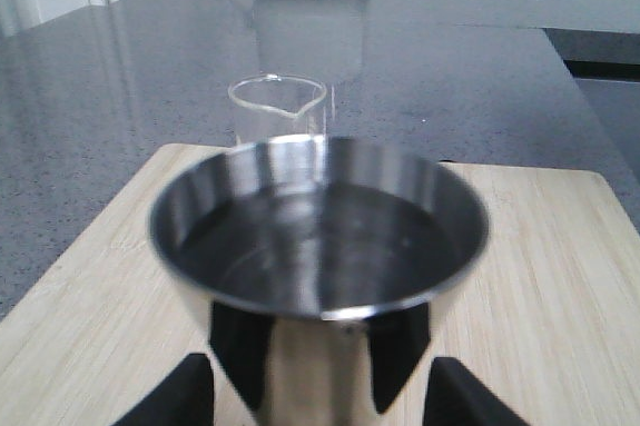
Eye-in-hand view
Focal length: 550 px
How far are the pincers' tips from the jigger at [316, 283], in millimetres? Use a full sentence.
Measured from the fingertips, the jigger at [316, 283] is 36 mm away.

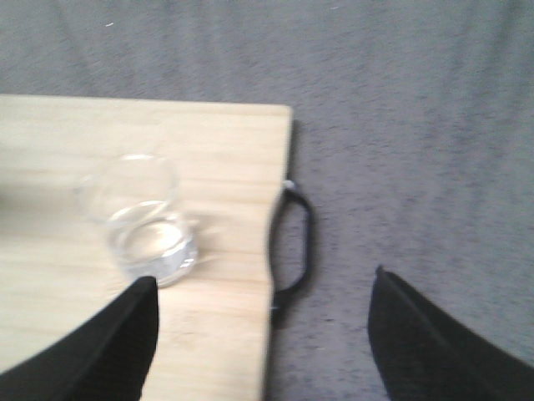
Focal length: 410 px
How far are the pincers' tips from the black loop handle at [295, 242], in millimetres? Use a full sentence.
Measured from the fingertips, the black loop handle at [295, 242] is 150 mm away.

